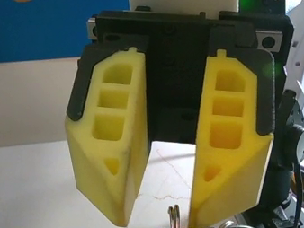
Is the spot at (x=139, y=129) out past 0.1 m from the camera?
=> yep
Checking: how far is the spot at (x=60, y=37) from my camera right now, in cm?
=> 64.5 cm, roughly.
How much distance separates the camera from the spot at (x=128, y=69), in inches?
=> 5.4 in or so.
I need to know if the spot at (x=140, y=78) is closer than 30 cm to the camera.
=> yep
